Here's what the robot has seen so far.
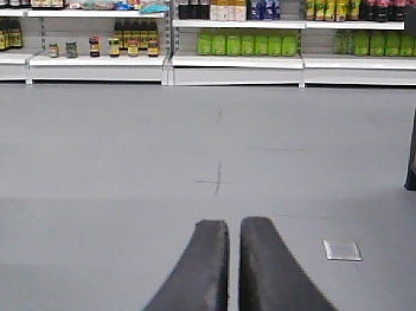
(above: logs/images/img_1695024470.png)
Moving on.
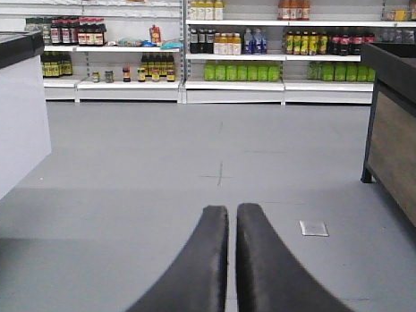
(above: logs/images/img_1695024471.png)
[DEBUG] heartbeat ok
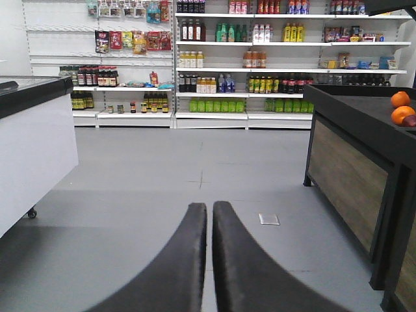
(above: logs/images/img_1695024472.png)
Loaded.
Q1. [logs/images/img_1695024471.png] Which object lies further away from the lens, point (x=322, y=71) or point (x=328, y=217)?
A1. Point (x=322, y=71), I'd say.

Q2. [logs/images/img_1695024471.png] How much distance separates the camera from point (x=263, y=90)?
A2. About 3.84 m from the camera.

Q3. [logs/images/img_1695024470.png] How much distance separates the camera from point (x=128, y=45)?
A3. The depth is 3.96 m.

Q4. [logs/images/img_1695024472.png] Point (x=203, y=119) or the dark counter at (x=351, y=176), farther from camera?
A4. Point (x=203, y=119) sits farther back.

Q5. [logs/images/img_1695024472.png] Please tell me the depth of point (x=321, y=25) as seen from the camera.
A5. 3.88 m or so.

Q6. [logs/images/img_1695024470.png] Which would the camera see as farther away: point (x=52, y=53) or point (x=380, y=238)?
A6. point (x=52, y=53)

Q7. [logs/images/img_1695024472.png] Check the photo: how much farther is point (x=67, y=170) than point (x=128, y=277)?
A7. Roughly 0.31 m.

